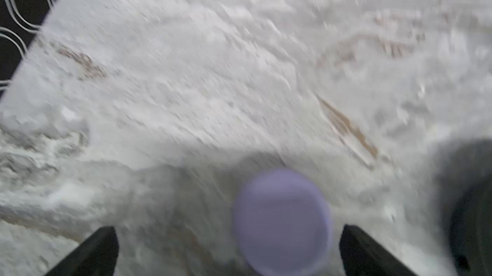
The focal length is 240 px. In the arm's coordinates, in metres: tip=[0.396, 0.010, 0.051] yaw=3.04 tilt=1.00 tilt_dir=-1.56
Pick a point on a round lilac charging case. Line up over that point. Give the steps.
Round lilac charging case: pixel (283, 225)
Going straight down, the gripper lands at: (240, 244)
Error right in the image: about 0.022 m
Error up in the image: about 0.008 m
Image right, in the arm's axes = (cos(yaw), sin(yaw)) = (cos(3.04), sin(3.04)) = (-0.995, 0.101)
Image up, in the arm's axes = (-sin(yaw), cos(yaw)) = (-0.101, -0.995)
Move = error right * image right + error up * image up = 0.022 * (-0.995, 0.101) + 0.008 * (-0.101, -0.995) = (-0.023, -0.006) m
Target = tip + move = (0.396, 0.010) + (-0.023, -0.006) = (0.373, 0.004) m
Distance to move = sqrt((-0.023)^2 + (-0.006)^2) = 0.024 m
Lined up before moving (within 0.02 m)? 0.024 >= 0.02, so no
